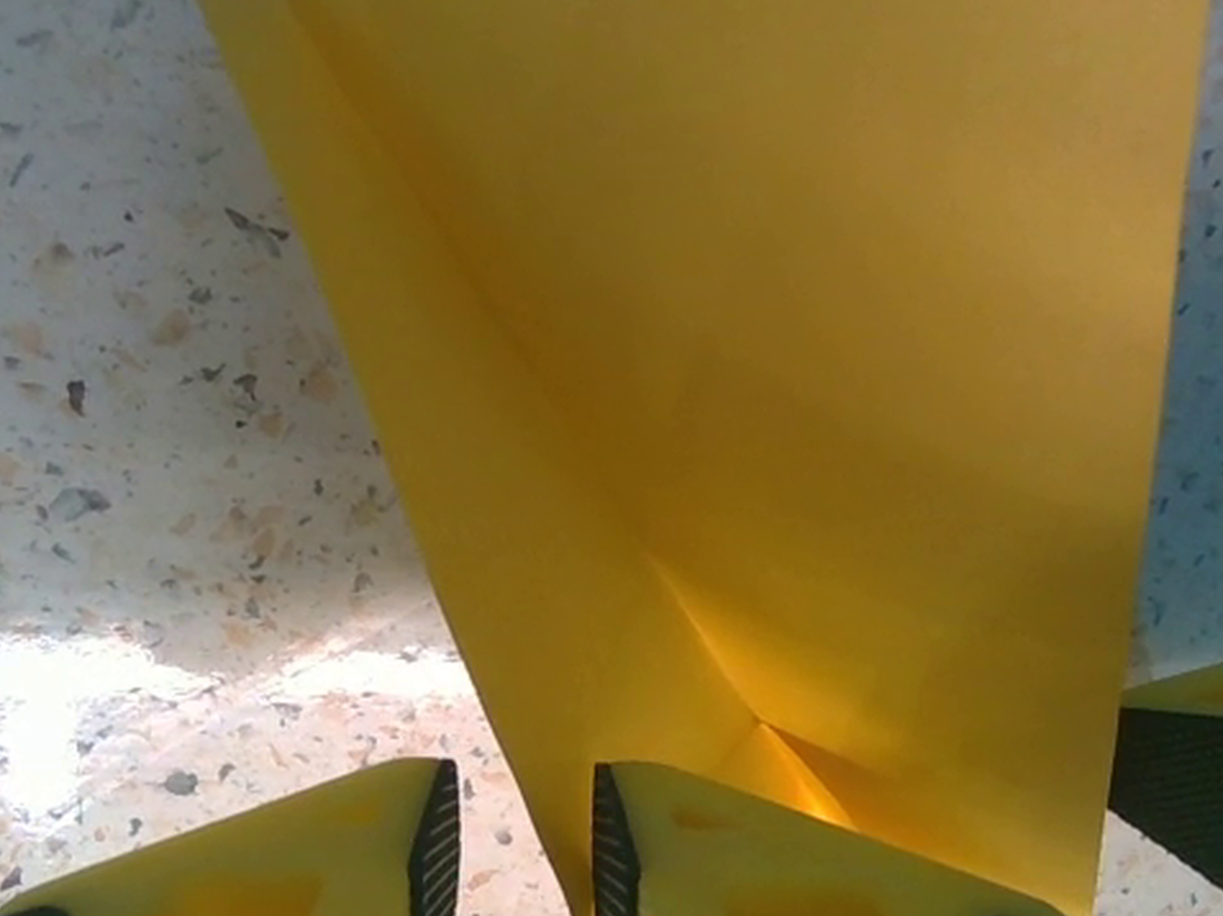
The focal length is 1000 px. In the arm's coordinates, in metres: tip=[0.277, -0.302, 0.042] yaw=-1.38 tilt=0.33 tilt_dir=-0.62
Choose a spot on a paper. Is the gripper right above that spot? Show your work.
Paper: at (744, 234)
Spot straight below the gripper: (514, 777)
Gap right in the image ≈ 0.021 m
Gap up in the image ≈ 0.052 m
Image right, in the arm's axes = (cos(yaw), sin(yaw)) = (cos(-1.38), sin(-1.38)) = (0.190, -0.982)
Image up, in the arm's axes = (-sin(yaw), cos(yaw)) = (0.982, 0.190)
Move = gap right × image right + gap up × image up = 0.021 × (0.190, -0.982) + 0.052 × (0.982, 0.190) = (0.055, -0.011) m
Goal = tip + move = (0.277, -0.302) + (0.055, -0.011) = (0.332, -0.313) m
Length of the move = √(0.055² + (-0.011)²) = 0.056 m
Lined up (within 0.02 m)? 0.056 ≥ 0.02, so no
